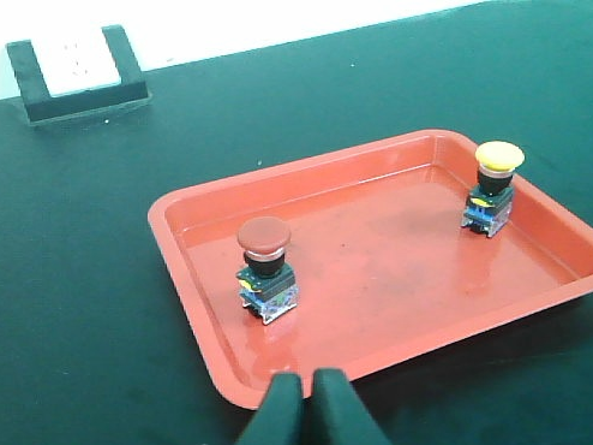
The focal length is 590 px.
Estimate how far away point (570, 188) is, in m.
0.596
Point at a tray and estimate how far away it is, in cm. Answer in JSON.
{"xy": [399, 283], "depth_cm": 48.8}
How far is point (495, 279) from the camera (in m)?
0.489
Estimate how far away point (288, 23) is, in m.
0.897
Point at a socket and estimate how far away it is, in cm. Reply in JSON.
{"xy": [73, 72], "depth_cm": 73.2}
